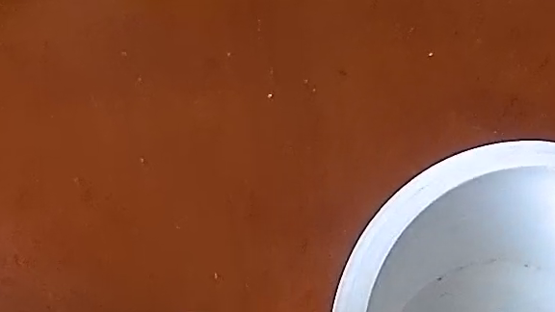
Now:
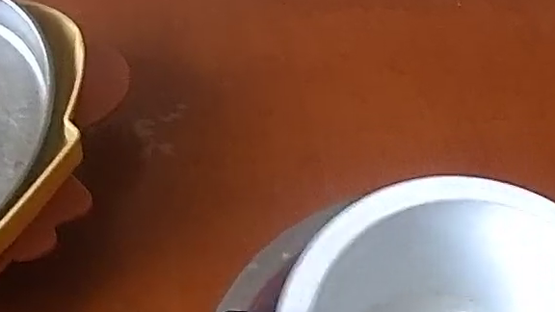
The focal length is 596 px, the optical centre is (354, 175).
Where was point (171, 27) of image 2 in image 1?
[150, 297]
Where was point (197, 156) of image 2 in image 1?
out of view
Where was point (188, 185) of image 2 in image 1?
out of view
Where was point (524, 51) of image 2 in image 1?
out of view
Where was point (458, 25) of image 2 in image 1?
out of view
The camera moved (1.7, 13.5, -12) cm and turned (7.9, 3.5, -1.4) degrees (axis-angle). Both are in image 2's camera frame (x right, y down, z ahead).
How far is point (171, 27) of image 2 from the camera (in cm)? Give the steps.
Match in image 1: (150, 297)
Lens distortion: too large to triangulate
Estimated depth ≈ 28.4 cm
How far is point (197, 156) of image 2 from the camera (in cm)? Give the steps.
Match in image 1: out of view, so can't triangulate
Estimated depth ≈ 24.1 cm
